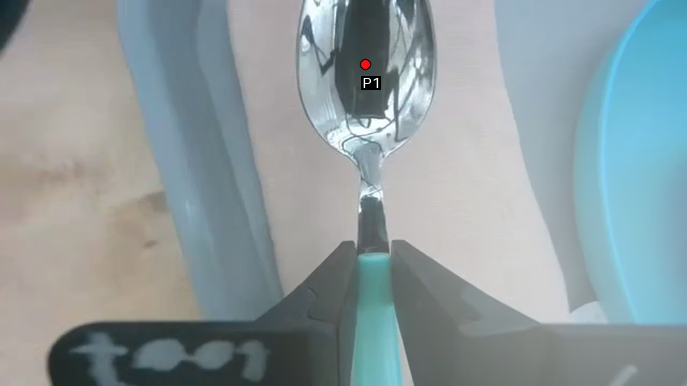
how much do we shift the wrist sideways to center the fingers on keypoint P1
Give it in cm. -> Just about 0.5 centimetres to the left.
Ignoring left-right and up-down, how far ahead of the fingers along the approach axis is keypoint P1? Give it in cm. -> Roughly 0.6 centimetres ahead of the tips.
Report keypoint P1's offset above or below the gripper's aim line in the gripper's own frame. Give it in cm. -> Should be 5.7 centimetres up.
